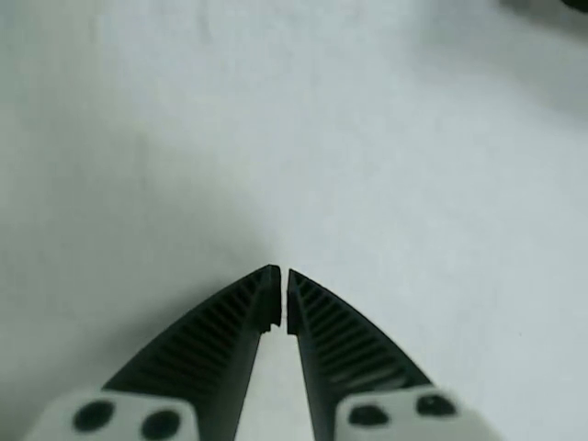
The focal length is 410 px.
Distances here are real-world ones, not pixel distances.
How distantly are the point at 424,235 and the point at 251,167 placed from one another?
0.063m

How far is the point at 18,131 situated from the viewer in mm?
124

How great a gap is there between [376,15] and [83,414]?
14.4cm

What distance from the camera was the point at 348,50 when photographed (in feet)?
0.468

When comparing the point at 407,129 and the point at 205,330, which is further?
the point at 407,129

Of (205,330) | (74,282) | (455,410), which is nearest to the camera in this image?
(455,410)

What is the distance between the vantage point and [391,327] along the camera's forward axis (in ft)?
0.457

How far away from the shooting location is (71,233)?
0.125 metres

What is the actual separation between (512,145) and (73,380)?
16.4 centimetres

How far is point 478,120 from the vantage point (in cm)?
15.0

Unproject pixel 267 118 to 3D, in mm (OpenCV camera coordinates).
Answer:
(-12, -34, 136)

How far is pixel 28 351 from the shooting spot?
0.120 m

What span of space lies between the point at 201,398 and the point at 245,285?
4.1cm

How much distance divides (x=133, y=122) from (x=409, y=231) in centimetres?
9.7

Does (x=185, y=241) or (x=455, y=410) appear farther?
(x=185, y=241)

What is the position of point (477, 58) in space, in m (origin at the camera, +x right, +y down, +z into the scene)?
(0.063, -0.059, 0.151)

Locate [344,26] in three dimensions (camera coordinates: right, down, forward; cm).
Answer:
(1.4, -6.7, 14.3)

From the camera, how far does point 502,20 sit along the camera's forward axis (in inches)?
6.06

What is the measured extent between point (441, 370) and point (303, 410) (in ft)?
0.160

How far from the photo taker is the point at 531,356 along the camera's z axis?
148mm

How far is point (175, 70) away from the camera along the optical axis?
133 mm

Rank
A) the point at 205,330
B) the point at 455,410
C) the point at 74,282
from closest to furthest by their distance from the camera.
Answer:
the point at 455,410 < the point at 205,330 < the point at 74,282

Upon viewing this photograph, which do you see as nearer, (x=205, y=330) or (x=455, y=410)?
(x=455, y=410)
